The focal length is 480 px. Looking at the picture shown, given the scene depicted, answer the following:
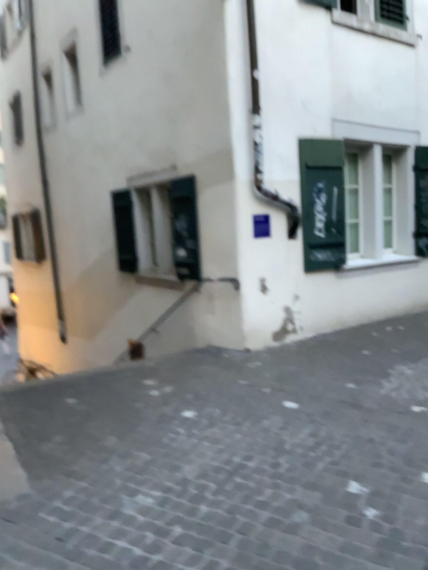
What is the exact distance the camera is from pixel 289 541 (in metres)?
2.17

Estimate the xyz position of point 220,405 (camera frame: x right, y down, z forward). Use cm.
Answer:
(6, 103, 390)

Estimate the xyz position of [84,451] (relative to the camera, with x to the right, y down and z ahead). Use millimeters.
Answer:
(-852, 1152, 3176)

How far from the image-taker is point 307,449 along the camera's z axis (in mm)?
3064

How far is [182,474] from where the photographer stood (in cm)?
280

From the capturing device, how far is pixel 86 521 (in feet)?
7.79

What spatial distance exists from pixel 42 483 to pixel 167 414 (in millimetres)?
1172

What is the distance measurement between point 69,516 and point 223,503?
30.8 inches

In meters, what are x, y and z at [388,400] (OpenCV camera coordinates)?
(1.43, 1.00, 3.91)

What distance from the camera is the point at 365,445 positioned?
10.2 feet

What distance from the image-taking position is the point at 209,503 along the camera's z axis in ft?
8.16

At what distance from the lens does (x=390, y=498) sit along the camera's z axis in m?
2.51

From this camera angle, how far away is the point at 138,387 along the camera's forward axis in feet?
14.9

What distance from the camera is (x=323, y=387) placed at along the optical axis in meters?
4.24
